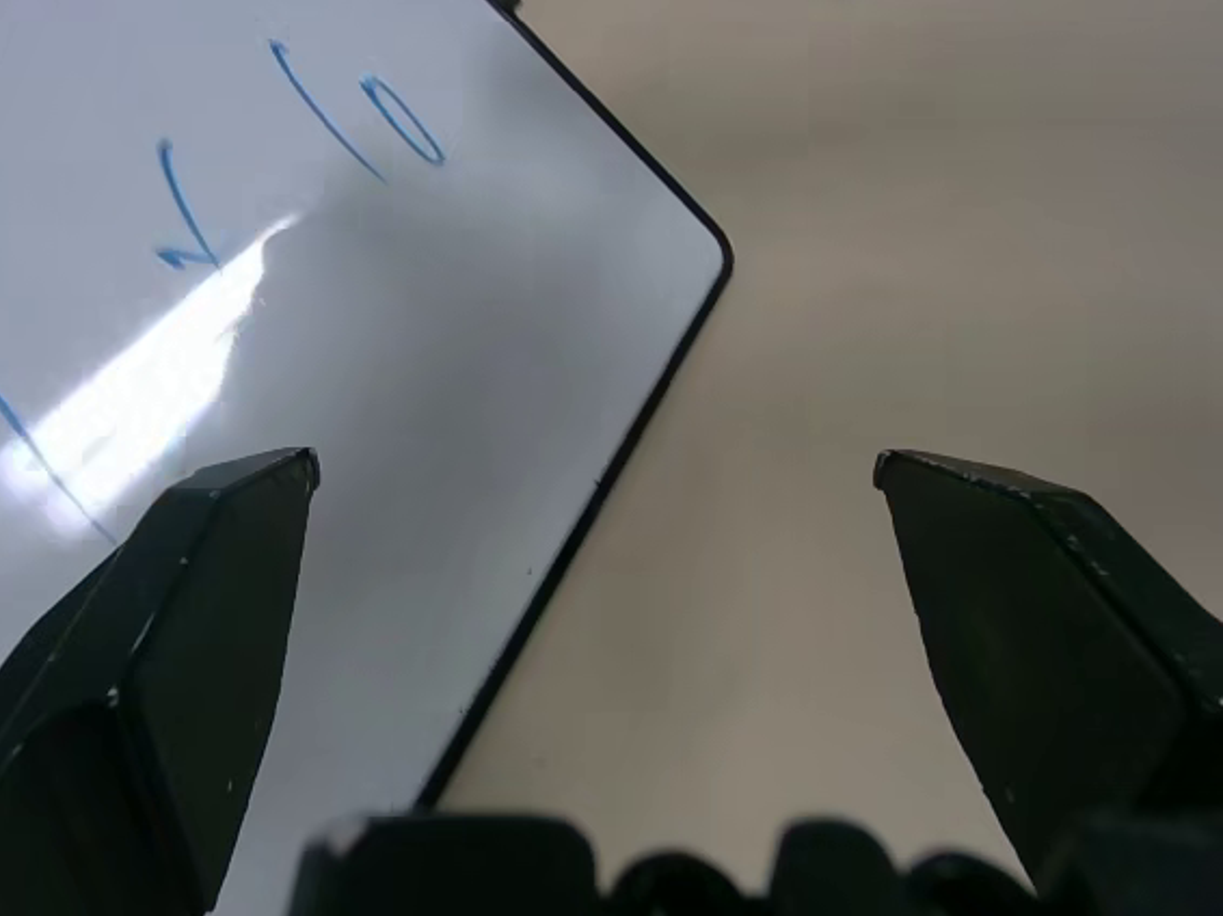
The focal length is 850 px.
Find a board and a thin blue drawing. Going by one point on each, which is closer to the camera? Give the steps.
Board: pixel (212, 180), depth ≈ 20.3 cm
Thin blue drawing: pixel (370, 83), depth ≈ 23.4 cm
Compare the depths: 20.3 < 23.4
Closer: board
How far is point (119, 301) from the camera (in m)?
0.183
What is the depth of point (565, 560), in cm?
21.9
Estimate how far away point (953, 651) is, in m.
0.086
